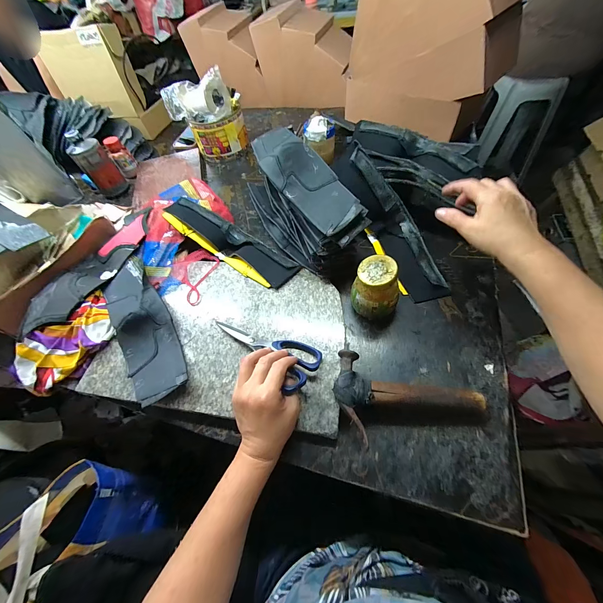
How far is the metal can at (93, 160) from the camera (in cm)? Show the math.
Endpoints: (69, 131), (121, 195)
Actual span ≈ 21.3 cm
Span in pixels = √((121 − 69)² + (195 − 131)²) = 82 px
Focal length ≈ 260 px
Distance = focal length × actual span / span in pixels = 260 × 21.3 / 82 = 67.5 cm
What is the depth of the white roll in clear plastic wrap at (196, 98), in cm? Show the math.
Endpoints: (168, 114), (228, 88)
Actual span ≈ 16.9 cm
Span in pixels = √((228 − 168)² + (114 − 88)²) = 65 px
Distance = focal length × actual span / span in pixels = 260 × 16.9 / 65 = 67.6 cm
